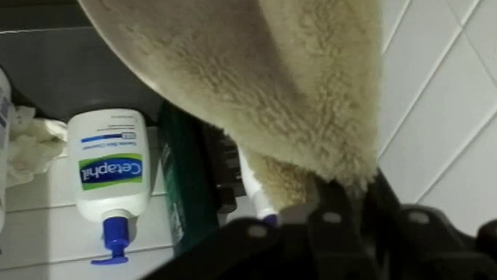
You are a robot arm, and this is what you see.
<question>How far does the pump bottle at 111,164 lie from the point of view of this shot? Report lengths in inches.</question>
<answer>26.4 inches</answer>
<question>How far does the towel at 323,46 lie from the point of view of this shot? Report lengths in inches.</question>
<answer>5.3 inches</answer>
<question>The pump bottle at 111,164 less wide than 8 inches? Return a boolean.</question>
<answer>true</answer>
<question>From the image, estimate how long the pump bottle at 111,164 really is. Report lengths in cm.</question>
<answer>19.9 centimetres</answer>
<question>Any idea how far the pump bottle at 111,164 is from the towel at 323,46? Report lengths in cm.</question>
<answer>57.3 centimetres</answer>
